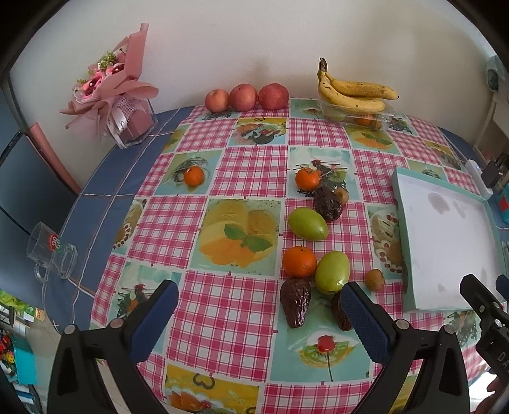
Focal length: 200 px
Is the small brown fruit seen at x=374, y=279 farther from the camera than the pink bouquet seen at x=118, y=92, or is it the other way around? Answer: pink bouquet
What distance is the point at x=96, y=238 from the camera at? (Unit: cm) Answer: 30.2
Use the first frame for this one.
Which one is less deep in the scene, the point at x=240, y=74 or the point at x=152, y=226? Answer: point at x=152, y=226
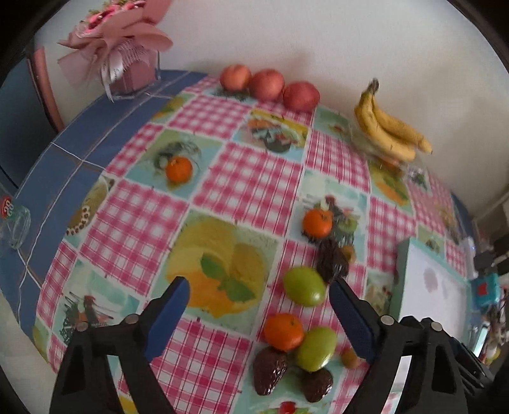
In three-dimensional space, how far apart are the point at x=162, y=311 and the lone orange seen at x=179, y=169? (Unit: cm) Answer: 19.4
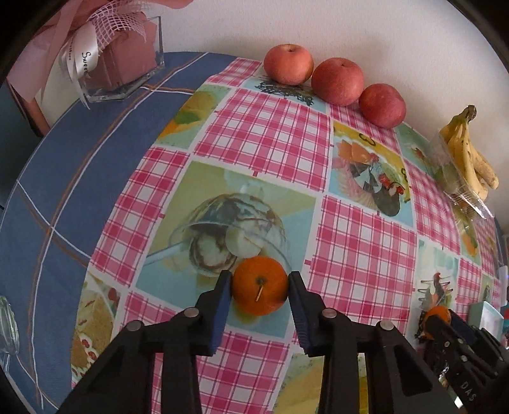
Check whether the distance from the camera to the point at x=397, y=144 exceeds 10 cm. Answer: Yep.
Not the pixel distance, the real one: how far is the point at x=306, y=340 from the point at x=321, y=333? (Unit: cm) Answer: 0.7
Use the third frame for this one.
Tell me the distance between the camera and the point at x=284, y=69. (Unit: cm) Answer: 20.4
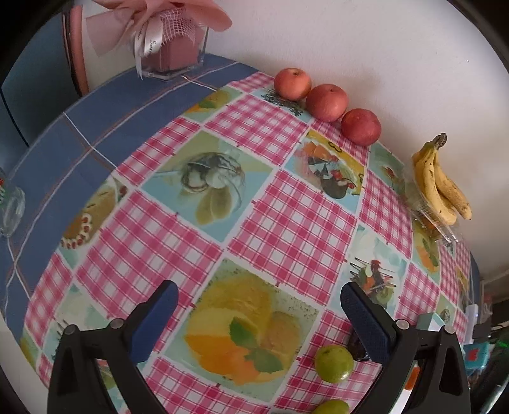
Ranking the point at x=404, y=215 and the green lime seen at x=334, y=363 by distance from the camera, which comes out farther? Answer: point at x=404, y=215
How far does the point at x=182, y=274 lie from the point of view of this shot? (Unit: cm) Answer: 17.1
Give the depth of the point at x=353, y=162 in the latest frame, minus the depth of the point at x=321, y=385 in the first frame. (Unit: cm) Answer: 13.9
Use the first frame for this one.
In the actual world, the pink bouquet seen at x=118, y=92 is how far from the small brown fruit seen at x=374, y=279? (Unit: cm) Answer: 59.1
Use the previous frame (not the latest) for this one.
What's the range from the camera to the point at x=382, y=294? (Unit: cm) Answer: 14.1
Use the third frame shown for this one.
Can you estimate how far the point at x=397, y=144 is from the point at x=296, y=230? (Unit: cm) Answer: 23.9
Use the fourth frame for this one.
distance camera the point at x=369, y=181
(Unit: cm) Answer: 28.0
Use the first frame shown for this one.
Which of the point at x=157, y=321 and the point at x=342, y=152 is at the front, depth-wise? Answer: point at x=157, y=321
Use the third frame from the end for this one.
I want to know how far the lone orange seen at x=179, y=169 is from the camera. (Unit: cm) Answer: 22.6
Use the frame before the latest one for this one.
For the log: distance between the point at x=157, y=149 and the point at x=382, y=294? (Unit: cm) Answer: 25.1
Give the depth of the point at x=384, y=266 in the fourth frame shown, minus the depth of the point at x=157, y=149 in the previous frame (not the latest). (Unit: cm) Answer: 6.5
